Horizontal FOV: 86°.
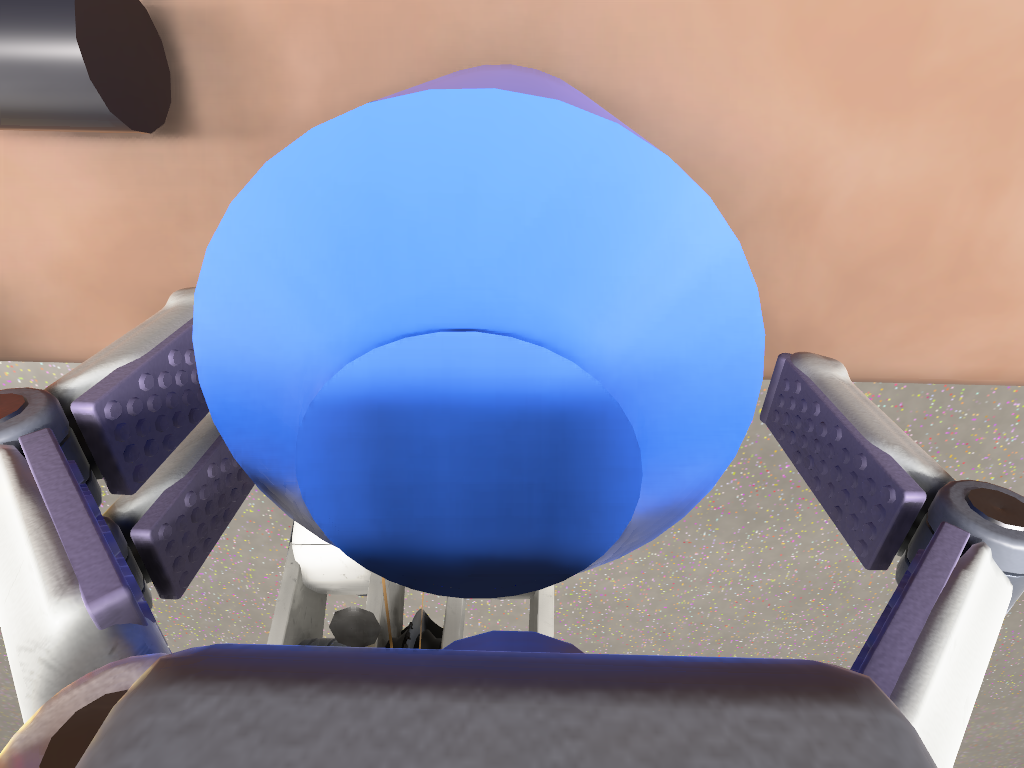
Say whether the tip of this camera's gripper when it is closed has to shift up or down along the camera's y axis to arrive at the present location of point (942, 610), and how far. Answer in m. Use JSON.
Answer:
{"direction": "down", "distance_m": 0.029}

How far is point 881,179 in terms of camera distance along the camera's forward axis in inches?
5.65

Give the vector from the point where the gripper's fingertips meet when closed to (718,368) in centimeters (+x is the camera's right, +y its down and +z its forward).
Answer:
(2.2, 0.0, -7.1)

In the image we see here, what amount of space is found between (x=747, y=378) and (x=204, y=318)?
2.51 inches

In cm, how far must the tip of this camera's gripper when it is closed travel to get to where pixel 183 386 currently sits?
6.9

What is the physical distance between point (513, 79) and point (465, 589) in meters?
0.064

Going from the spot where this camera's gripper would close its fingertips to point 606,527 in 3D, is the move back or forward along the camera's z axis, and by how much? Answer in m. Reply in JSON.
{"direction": "back", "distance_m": 0.074}

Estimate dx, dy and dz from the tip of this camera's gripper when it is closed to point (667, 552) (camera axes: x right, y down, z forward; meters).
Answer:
(0.381, 0.415, 1.225)

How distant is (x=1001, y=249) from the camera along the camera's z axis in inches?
6.01

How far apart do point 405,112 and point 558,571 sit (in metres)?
0.050

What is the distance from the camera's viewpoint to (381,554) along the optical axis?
2.43 inches

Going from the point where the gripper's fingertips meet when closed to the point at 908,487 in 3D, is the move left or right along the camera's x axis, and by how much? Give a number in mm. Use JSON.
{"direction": "right", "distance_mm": 62}

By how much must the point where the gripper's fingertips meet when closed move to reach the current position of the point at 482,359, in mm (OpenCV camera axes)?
(-3, -1, -84)

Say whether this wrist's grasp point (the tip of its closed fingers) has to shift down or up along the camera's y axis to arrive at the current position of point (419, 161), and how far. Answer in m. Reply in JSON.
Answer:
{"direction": "up", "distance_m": 0.020}

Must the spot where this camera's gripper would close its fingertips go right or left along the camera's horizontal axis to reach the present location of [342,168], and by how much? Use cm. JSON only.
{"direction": "left", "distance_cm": 1.7}

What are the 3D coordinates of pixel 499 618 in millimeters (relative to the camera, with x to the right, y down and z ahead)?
(-34, 635, 1499)

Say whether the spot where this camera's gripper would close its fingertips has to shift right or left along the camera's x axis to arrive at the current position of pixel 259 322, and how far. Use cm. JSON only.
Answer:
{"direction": "left", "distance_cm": 2.8}

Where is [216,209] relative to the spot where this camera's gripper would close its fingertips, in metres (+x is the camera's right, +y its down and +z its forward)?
(-0.081, -0.046, 0.017)

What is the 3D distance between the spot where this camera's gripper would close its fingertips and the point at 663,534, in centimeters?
129.8

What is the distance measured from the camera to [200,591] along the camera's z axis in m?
1.459
